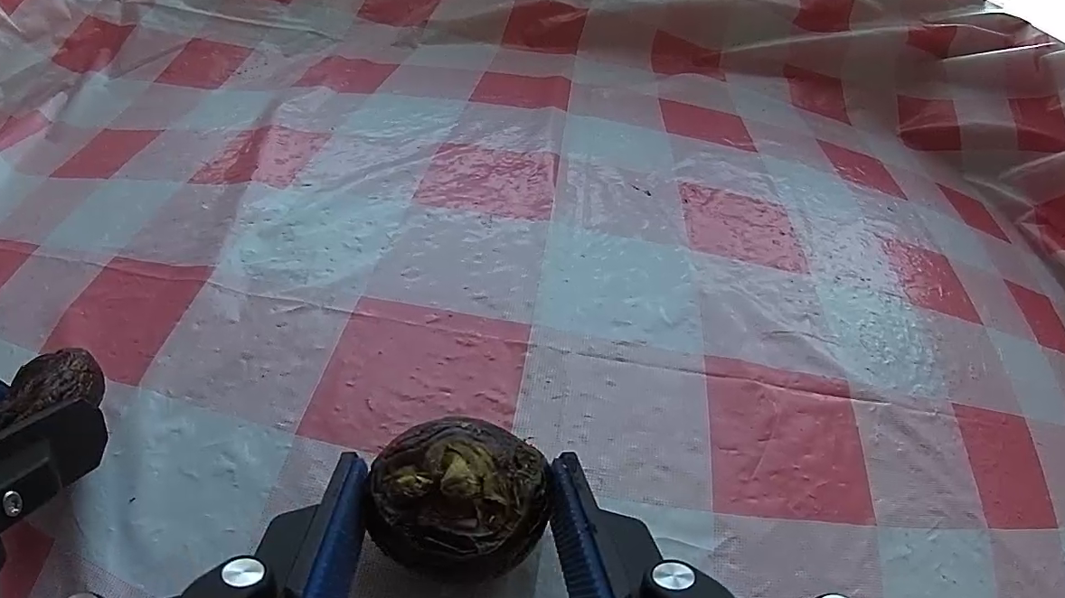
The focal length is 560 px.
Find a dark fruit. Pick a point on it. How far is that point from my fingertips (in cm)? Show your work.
Where the fingertips would meet: at (463, 486), depth ≈ 12.9 cm
Dark fruit: at (457, 490), depth ≈ 10.2 cm
Forward = object depth - fingertip depth = 10.2 - 12.9 = -2.7 cm
Right of the fingertips ≈ -0.1 cm
Down from the fingertips ≈ -0.7 cm
Distance = sqrt(forward^2 + right^2 + down^2) = sqrt((-2.7)^2 + (-0.1)^2 + (-0.7)^2) = 2.8 cm
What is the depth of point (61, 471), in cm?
10.3
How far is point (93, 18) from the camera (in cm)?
32.6
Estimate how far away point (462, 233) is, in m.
0.206
